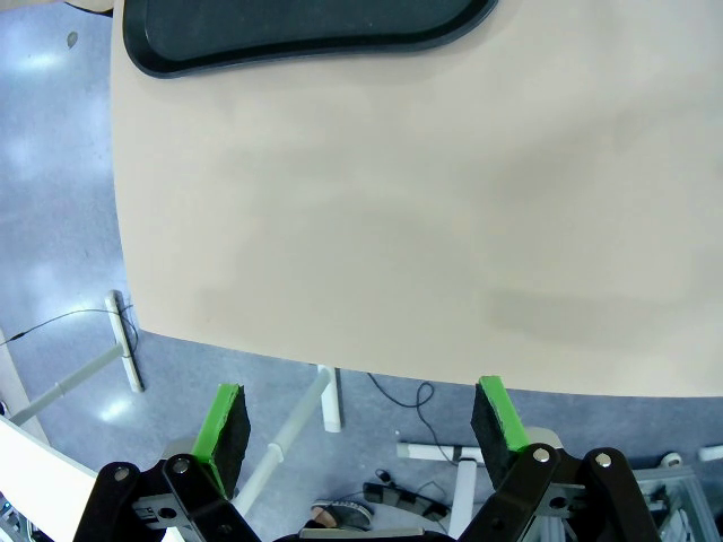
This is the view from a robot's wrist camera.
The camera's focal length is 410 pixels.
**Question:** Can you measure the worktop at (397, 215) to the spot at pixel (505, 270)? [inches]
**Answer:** 2.8

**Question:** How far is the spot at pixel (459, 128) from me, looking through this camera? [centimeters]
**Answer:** 21.3

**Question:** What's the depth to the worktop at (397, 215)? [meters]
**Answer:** 0.239

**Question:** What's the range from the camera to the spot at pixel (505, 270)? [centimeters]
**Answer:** 23.1

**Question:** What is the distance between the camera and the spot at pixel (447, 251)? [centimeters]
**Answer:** 23.8

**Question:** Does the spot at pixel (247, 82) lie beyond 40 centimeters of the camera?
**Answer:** No.

